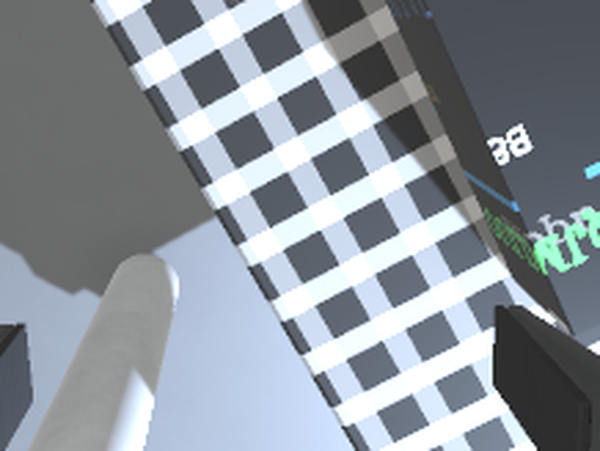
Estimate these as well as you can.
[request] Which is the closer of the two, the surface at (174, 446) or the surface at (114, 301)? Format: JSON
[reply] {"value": "surface at (114, 301)"}
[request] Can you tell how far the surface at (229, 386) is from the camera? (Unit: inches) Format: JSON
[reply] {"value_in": 40.2}
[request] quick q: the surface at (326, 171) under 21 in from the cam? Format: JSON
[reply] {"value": true}
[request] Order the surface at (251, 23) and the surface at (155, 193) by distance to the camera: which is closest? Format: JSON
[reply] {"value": "surface at (251, 23)"}
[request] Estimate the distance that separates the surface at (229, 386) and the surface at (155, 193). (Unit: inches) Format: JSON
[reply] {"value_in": 11.5}
